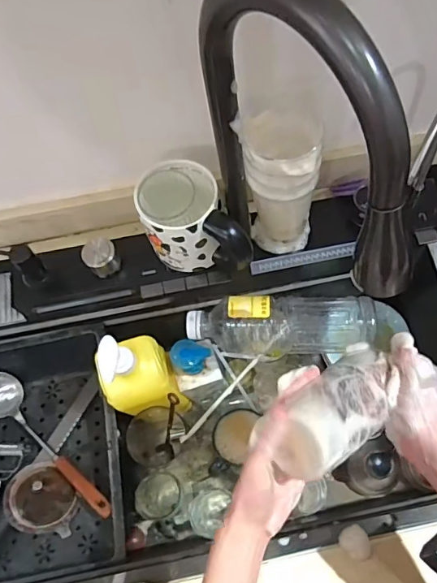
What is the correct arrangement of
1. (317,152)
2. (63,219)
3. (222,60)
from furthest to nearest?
(63,219)
(317,152)
(222,60)

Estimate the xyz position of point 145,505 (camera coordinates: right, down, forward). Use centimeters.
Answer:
(-10.2, 30.8, 63.6)

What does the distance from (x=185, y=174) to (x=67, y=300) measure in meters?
0.238

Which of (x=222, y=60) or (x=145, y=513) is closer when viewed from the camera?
(x=222, y=60)

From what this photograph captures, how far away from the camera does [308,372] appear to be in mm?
433

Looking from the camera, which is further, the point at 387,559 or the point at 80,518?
the point at 80,518

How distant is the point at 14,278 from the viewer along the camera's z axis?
63.6 centimetres

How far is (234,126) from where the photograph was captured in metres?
0.449

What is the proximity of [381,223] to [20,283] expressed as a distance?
47.4 cm

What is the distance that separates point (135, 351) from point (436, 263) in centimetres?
42.9

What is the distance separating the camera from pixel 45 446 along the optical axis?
656mm

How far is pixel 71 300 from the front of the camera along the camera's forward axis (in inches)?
25.67

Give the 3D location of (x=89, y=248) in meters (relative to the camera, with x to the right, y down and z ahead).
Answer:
(-0.156, -0.049, 0.605)

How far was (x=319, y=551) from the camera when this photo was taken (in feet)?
1.579

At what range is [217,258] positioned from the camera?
1.980ft

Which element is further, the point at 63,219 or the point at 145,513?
the point at 63,219

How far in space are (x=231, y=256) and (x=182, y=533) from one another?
43.7 cm

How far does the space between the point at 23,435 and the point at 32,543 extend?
15.4 centimetres

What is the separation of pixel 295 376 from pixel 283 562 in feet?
0.740

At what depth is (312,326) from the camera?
63.3 centimetres

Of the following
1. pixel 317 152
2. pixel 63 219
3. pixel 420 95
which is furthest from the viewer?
pixel 63 219

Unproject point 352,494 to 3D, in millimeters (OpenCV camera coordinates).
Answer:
(210, 319, 658)

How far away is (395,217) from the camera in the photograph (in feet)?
1.123
